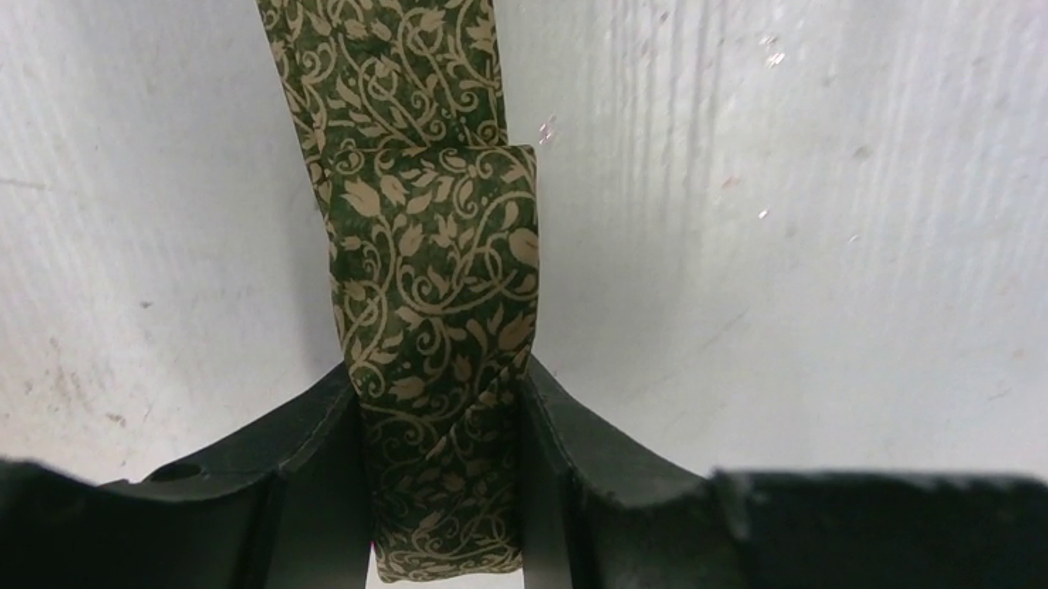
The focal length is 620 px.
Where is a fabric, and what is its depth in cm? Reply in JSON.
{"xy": [373, 4], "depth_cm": 10.4}
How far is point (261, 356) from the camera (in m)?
0.152
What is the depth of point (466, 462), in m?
0.113
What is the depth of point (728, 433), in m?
0.164
